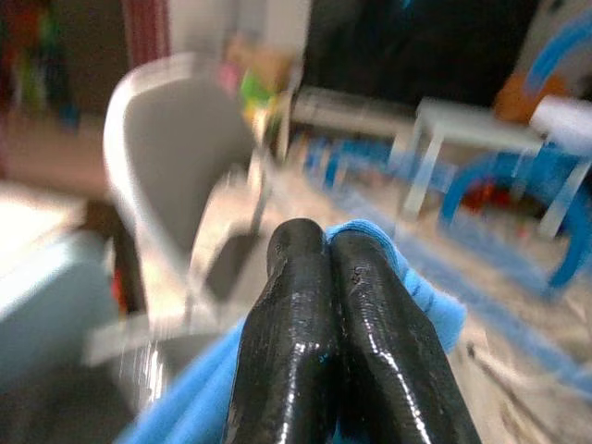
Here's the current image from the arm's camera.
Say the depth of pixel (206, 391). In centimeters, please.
8.5 centimeters.
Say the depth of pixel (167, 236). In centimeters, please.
42.8 centimeters.
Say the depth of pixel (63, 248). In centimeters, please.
35.7 centimeters.
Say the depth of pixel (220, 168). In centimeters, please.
62.6 centimeters.
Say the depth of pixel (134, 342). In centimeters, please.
33.8 centimeters.
